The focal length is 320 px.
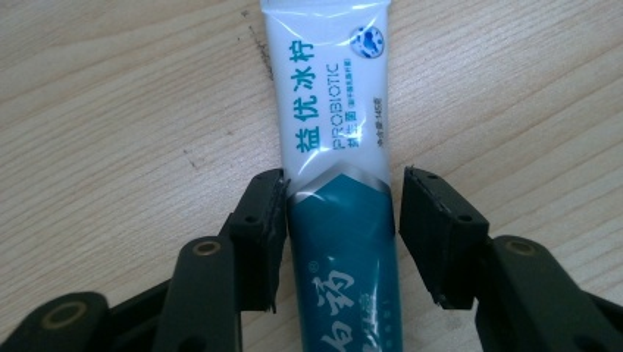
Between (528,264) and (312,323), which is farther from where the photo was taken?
(312,323)

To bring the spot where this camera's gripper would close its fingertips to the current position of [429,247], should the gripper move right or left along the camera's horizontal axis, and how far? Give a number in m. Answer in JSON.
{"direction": "right", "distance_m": 0.020}

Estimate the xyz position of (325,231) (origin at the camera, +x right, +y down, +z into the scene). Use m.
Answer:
(0.004, 0.014, 0.084)

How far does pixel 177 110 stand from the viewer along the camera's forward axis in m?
0.123

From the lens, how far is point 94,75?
125 mm

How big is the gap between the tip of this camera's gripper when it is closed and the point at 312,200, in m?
0.030

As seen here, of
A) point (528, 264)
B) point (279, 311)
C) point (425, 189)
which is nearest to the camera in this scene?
point (528, 264)

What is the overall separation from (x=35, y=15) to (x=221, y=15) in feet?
0.248

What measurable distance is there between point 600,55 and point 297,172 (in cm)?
11.7

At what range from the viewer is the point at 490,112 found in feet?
0.379

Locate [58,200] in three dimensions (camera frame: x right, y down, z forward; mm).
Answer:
(-101, 10, 126)

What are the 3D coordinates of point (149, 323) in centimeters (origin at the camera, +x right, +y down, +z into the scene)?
(-3.2, 2.9, 6.3)

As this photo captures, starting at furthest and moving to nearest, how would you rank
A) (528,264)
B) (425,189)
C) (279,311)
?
(279,311), (425,189), (528,264)

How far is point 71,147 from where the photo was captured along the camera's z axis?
126mm

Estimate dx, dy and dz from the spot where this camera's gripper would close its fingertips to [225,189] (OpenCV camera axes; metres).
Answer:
(-0.042, -0.002, 0.008)

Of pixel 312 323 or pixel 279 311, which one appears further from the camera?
pixel 279 311

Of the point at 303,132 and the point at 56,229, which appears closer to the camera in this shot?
the point at 303,132

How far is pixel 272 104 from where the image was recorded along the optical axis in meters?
0.121

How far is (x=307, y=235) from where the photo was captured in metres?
0.085

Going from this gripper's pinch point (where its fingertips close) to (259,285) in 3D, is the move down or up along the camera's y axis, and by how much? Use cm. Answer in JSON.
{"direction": "down", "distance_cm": 1.8}

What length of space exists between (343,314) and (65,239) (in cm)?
11.5

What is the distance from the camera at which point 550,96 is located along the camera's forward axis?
114 mm

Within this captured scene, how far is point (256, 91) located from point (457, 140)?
77mm

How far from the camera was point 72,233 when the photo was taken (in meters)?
0.125

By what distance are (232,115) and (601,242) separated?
141 millimetres

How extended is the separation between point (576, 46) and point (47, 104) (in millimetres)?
202

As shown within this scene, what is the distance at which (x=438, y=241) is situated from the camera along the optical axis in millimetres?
75
